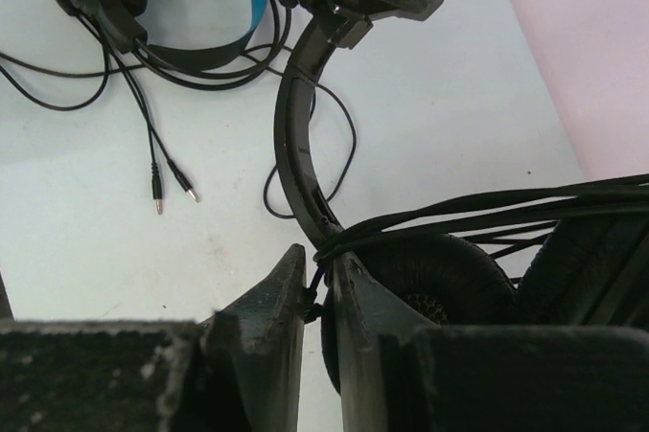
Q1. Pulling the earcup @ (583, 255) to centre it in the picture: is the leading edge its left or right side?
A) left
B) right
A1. A

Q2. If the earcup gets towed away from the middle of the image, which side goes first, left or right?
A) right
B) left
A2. A

